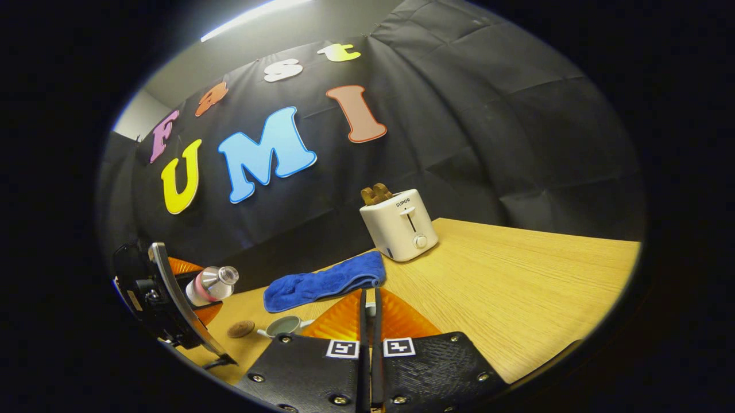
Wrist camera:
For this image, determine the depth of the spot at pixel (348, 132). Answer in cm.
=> 66.2
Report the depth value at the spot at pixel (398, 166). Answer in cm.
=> 70.1
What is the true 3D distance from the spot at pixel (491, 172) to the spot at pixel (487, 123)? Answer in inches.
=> 8.0
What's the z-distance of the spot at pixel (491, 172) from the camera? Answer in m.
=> 0.526
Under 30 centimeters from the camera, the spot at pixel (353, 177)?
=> No.
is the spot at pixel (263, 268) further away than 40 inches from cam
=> No.
